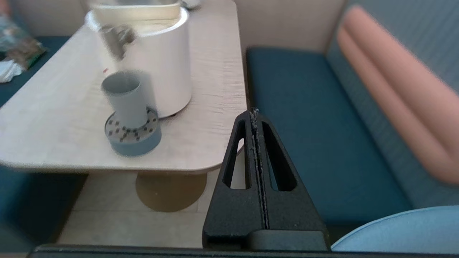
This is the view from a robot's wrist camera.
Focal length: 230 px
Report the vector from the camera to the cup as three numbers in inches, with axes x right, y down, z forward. [-8.0, -1.9, 18.7]
